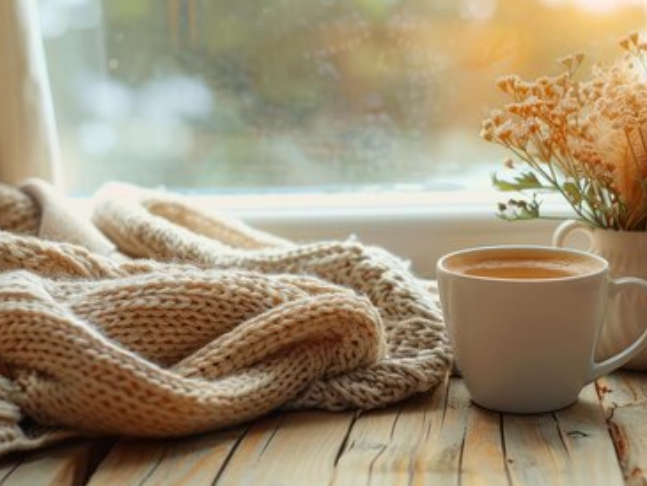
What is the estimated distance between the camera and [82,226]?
1.02 meters

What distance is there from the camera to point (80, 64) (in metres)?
1.25

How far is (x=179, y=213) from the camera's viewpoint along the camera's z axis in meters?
1.08

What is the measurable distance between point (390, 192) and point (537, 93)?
376 millimetres

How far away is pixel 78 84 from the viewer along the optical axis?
1.26 m

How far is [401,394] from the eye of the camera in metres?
0.82

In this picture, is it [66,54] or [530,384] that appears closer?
[530,384]

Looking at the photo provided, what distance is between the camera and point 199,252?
0.97 meters

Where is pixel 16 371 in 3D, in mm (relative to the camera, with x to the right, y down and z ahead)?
(-200, 84, 764)

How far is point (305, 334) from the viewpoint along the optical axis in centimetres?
79

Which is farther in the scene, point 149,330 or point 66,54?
point 66,54

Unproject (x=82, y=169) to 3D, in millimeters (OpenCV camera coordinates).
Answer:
(-263, -80, 1272)

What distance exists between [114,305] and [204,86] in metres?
0.49

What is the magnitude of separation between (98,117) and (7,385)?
1.81 ft

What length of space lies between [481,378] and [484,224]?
1.14 ft

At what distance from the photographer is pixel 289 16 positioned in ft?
3.91

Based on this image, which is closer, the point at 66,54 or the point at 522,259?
the point at 522,259

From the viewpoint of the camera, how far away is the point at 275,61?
3.94 ft

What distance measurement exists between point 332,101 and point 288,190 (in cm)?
11

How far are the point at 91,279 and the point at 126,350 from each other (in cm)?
13

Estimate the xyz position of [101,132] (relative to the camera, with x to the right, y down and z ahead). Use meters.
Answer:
(-0.24, -0.12, 1.26)
